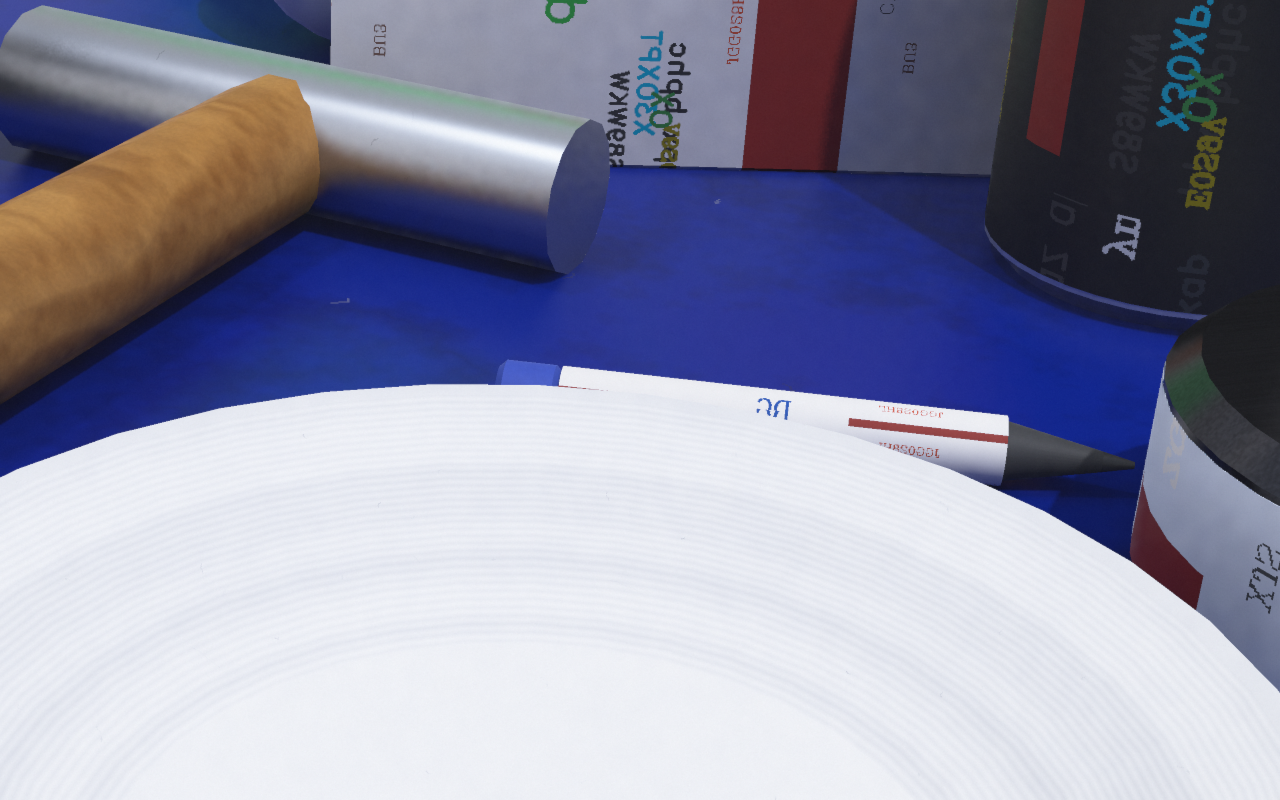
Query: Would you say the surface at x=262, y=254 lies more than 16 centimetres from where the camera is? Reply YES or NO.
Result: YES
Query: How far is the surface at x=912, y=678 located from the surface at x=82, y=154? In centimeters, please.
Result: 21.0
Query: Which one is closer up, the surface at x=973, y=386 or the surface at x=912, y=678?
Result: surface at x=912, y=678
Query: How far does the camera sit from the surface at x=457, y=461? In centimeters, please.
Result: 28.8
